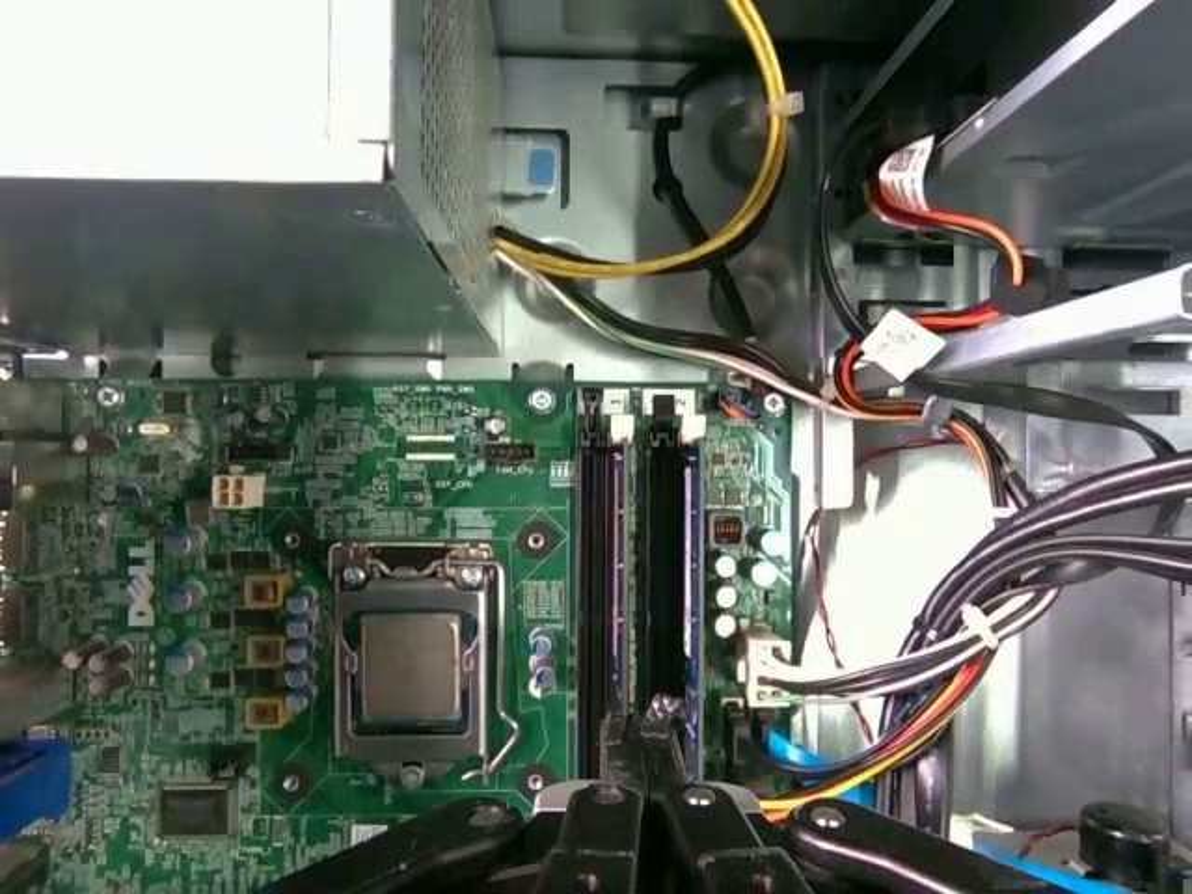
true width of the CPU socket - 4.6cm.
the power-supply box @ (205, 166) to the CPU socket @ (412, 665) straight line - 16.6cm.
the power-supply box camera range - 8.7cm.
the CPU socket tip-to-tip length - 6.6cm.
